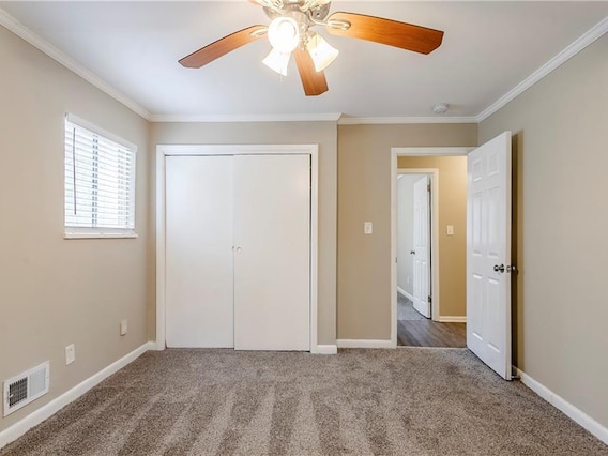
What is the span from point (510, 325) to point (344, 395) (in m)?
1.38

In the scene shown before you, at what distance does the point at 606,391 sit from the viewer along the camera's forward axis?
1.77 m

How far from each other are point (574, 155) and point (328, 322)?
7.36ft

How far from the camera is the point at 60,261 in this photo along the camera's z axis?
2.08 metres

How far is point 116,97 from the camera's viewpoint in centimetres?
263

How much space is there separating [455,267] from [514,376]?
188cm

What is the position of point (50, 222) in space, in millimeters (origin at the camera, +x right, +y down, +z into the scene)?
(-1570, -36, 2012)

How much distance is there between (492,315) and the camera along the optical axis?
267 cm

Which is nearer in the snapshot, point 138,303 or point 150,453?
point 150,453

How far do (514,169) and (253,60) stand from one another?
7.11ft

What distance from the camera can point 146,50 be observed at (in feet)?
6.60

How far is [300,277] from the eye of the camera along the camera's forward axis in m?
3.13

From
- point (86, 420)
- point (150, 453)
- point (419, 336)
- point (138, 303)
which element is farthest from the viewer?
point (419, 336)

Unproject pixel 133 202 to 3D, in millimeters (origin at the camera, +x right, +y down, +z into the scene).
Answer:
(-1535, -226, 2920)

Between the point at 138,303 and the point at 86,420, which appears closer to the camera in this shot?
the point at 86,420

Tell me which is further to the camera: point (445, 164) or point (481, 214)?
point (445, 164)

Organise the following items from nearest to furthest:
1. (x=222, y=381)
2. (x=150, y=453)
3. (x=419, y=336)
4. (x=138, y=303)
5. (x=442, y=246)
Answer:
(x=150, y=453)
(x=222, y=381)
(x=138, y=303)
(x=419, y=336)
(x=442, y=246)

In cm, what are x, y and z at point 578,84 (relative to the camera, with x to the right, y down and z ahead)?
(166, -87, 198)

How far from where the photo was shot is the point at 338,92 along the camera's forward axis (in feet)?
8.53

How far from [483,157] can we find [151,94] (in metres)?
2.86

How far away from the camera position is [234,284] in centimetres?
314

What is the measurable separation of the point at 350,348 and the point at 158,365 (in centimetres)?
174

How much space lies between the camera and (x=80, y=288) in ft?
7.43
